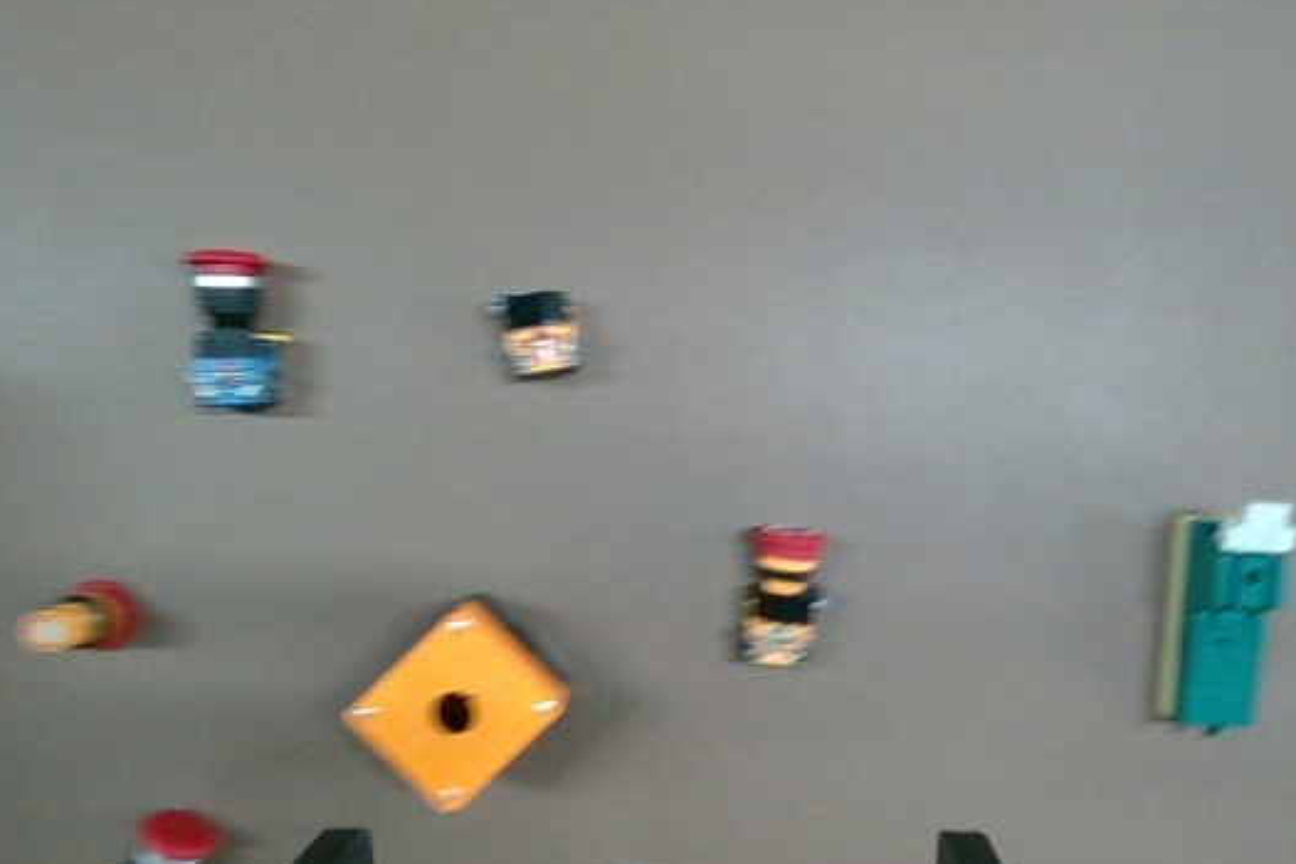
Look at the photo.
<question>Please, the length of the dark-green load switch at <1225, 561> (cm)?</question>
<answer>12.5</answer>
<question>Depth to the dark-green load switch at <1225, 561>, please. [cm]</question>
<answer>52.4</answer>
